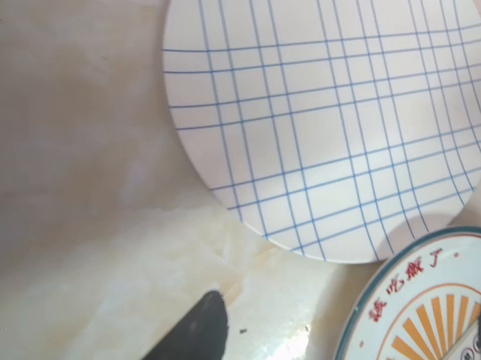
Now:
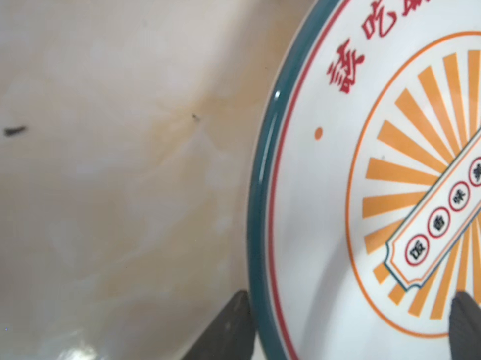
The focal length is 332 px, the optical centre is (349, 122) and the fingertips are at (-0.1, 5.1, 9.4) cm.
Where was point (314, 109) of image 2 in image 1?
[360, 331]
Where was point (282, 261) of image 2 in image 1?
out of view
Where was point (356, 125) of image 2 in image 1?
[380, 338]
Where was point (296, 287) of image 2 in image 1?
out of view
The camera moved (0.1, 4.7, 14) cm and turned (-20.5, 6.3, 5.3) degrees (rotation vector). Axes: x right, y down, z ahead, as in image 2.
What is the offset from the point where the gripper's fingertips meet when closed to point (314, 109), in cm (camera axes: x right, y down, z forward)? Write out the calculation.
Same point in image 1: (360, 331)
Lens distortion: small, but non-square pixels can throw off triangulation
Depth ≈ 9.6 cm
Right of the camera = (x − centre x) × depth ÷ focal length = (314 − 349) × 9.6 ÷ 332 = -1.0 cm
Down from the camera = (y − centre y) × depth ÷ focal length = (109 − 122) × 9.6 ÷ 332 = -0.4 cm
From the fingertips = (right, down, depth) − fingertips = (-1.0, -0.4, 9.6) − (-0.1, 5.1, 9.4) = (-0.9, -5.5, 0.2) cm
Would the fingertips close on that exact spot? no
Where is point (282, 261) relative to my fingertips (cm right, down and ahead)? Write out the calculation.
Same point in image 1: out of view, so can't triangulate
Depth ≈ 9.7 cm
Right of the camera ≈ -1.9 cm
Down from the camera ≈ 3.8 cm
From the fingertips = (right, down, depth) − fingertips = (-1.9, 3.8, 9.7) − (-0.1, 5.1, 9.4) = (-1.8, -1.3, 0.3) cm
Would the fingertips close on that exact spot? maybe
